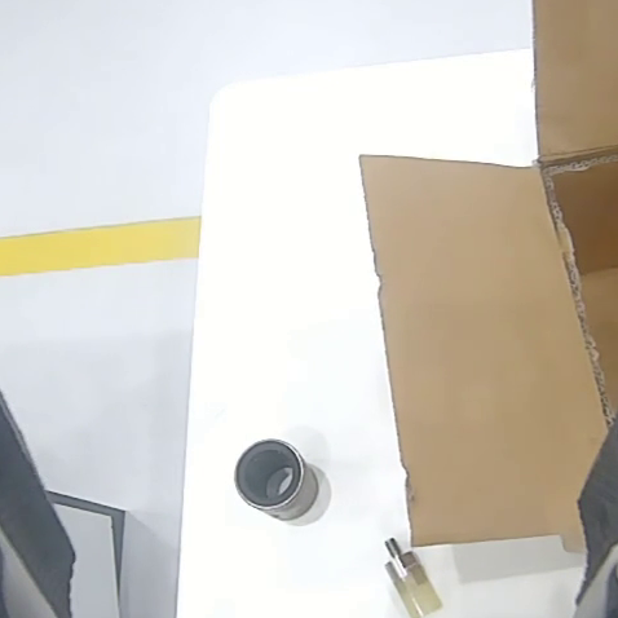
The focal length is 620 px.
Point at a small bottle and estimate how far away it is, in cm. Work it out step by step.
Position in the image: (406, 573)
Opposite edges: (389, 539), (428, 615)
Apparent size = √((428 − 389)² + (615 − 539)²) = 85 px
Real size ≈ 6.3 cm
Depth = focal length × real size / apparent size = 620 × 6.3 / 85 = 46.0 cm
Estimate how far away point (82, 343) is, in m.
1.26
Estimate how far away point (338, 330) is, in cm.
55.0
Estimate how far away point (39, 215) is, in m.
1.39
